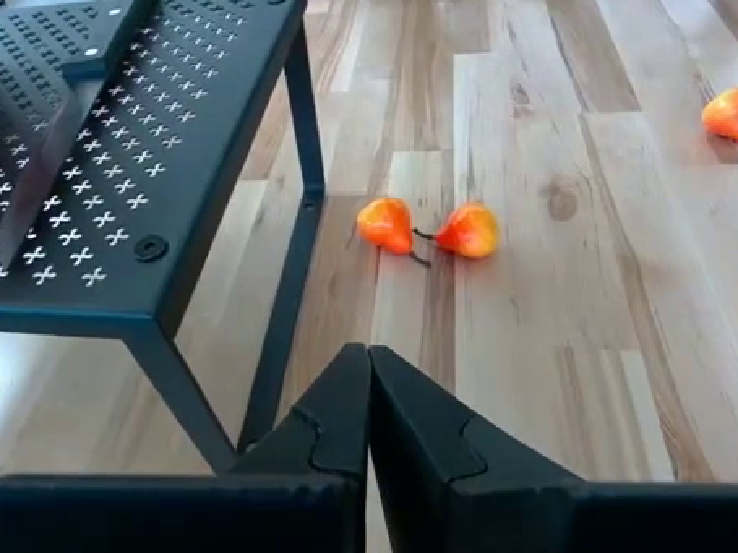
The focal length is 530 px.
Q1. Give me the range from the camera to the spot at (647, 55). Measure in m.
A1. Roughly 0.447m.

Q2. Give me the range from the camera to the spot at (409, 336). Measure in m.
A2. Roughly 0.279m.

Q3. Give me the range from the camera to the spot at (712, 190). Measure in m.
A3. Roughly 0.335m.

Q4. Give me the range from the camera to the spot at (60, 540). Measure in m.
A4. Roughly 0.033m.

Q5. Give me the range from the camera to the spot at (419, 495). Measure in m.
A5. Roughly 0.069m.

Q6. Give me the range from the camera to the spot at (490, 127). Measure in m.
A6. Roughly 0.401m.

